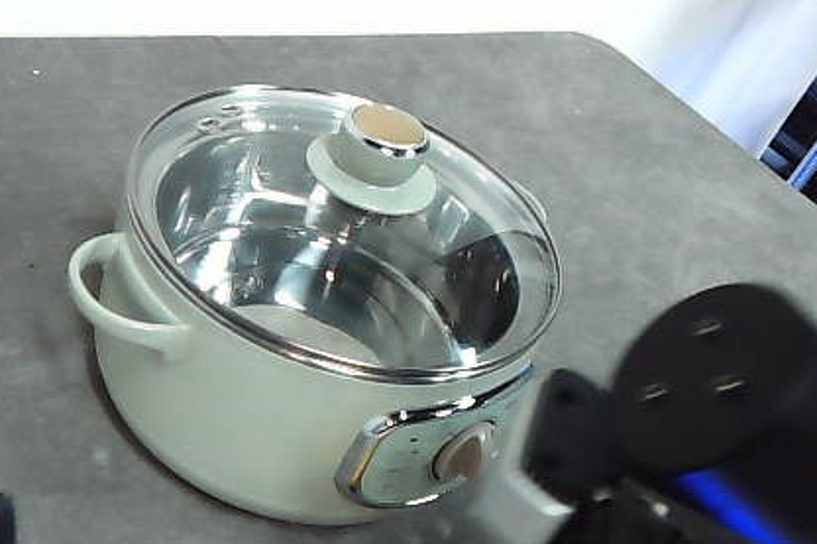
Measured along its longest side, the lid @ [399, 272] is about 23 cm.
